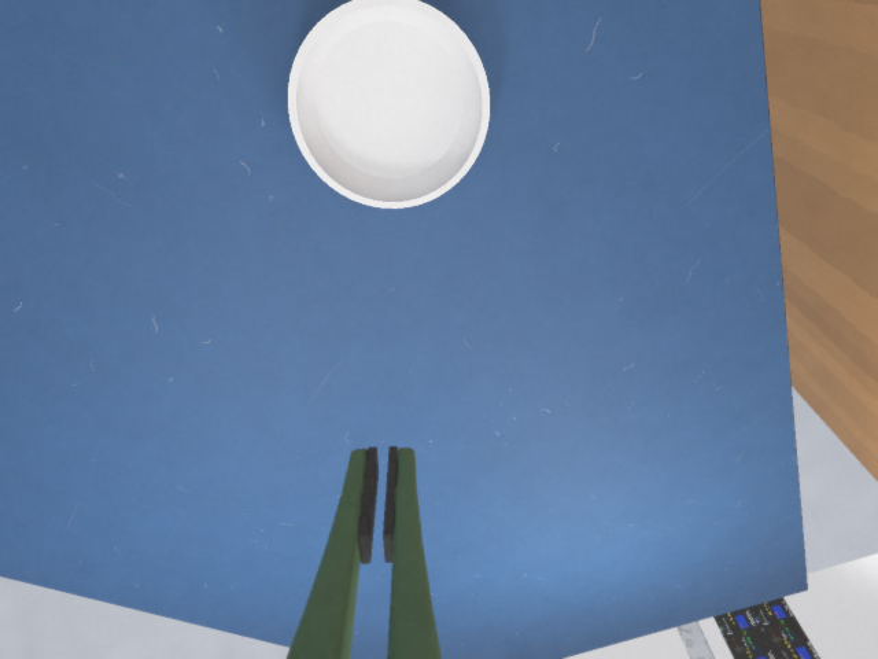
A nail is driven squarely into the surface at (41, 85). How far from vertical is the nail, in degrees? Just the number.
0

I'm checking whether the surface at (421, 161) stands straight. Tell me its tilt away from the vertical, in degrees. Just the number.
89

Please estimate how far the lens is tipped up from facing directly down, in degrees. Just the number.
42

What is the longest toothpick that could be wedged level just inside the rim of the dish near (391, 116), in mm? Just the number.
110

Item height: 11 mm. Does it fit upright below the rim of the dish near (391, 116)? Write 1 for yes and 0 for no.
1

